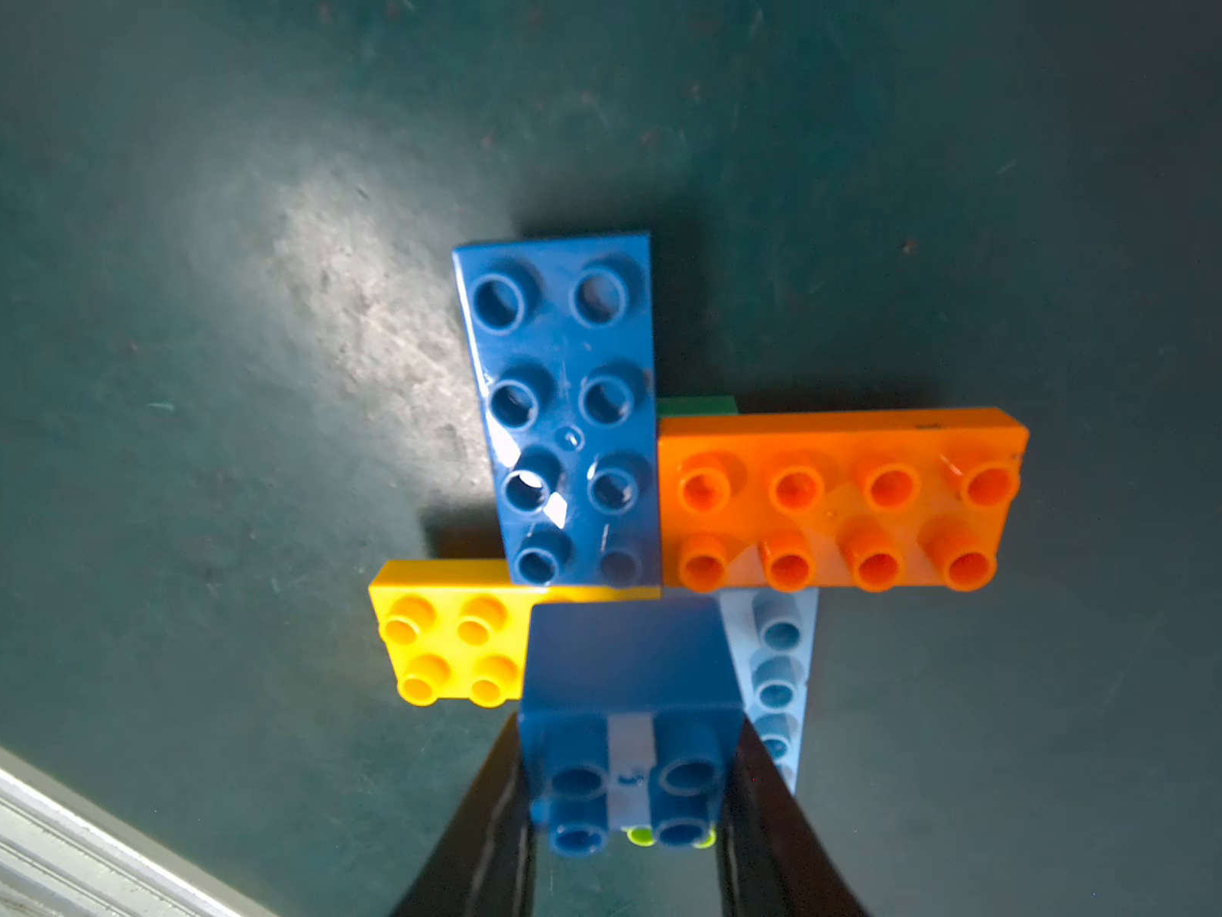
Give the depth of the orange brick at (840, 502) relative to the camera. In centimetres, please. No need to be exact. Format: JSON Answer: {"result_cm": 10}
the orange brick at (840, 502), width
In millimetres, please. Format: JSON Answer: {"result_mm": 33}
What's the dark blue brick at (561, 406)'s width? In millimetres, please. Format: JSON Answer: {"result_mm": 32}
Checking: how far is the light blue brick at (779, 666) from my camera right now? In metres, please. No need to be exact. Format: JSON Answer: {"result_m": 0.12}
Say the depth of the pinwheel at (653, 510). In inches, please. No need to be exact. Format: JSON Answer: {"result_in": 4}
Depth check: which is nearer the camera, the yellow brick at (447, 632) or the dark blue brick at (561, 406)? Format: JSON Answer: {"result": "dark blue brick"}
